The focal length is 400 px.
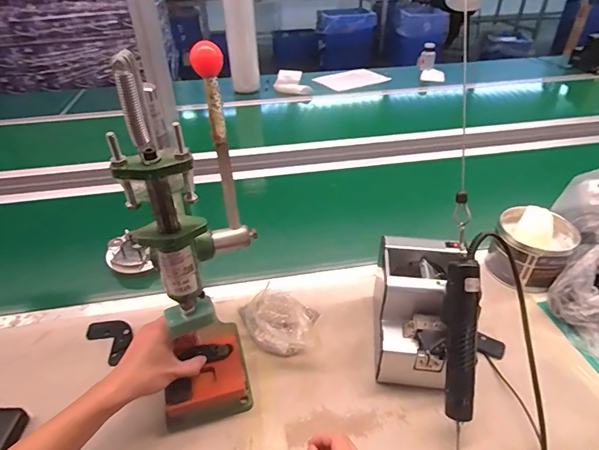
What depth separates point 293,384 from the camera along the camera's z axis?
580mm

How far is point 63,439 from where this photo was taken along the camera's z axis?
1.410 feet

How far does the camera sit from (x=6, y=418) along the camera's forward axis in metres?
0.52

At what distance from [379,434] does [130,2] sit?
969 mm

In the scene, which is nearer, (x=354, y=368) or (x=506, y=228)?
(x=354, y=368)

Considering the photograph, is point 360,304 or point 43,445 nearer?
point 43,445

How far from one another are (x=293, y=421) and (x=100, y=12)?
2113 millimetres

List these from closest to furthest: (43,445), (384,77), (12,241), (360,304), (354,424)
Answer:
(43,445) → (354,424) → (360,304) → (12,241) → (384,77)

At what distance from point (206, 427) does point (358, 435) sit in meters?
0.20

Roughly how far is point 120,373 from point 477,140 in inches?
46.07

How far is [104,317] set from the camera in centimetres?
68.1

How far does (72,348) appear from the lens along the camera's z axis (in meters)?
0.63

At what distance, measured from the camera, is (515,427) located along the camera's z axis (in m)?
0.53

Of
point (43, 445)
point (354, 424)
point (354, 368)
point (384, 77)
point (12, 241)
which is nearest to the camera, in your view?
point (43, 445)

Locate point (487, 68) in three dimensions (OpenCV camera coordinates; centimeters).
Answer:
(100.9, -84.1, 212.3)

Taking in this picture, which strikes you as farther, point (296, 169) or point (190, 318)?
point (296, 169)

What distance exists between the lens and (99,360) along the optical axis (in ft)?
2.01

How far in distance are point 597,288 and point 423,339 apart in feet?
1.13

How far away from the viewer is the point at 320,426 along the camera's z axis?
0.53 metres

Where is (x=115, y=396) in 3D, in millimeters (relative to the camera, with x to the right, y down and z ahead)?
(-214, 199, 460)

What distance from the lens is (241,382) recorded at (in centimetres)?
53.2

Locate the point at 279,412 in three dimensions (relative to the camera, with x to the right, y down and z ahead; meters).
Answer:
(-0.028, 0.259, 0.546)

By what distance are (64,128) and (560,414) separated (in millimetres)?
1740
